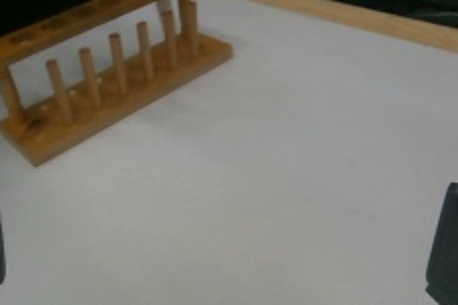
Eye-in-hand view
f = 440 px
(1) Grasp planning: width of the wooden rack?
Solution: Approx. 0.104 m.
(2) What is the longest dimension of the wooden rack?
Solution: Approx. 0.201 m.
